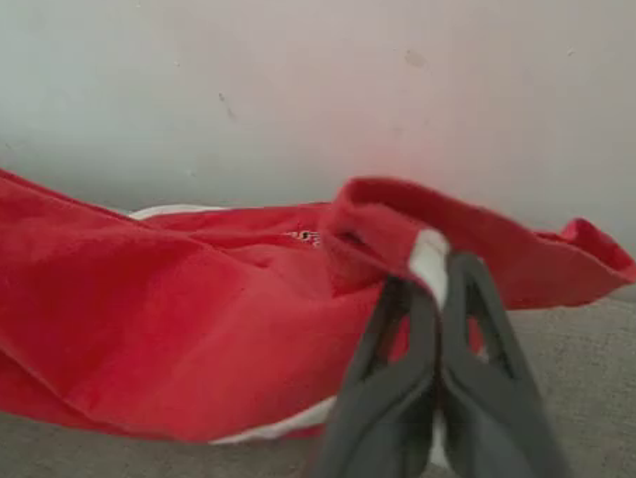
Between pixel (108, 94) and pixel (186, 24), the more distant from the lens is pixel (108, 94).
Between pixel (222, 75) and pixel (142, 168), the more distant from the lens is pixel (142, 168).
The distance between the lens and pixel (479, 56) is 12in.
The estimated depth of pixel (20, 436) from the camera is 11in.
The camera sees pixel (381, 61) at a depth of 13in.
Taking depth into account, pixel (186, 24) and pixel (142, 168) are 6in apart.
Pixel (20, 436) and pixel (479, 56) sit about 9in from each other.
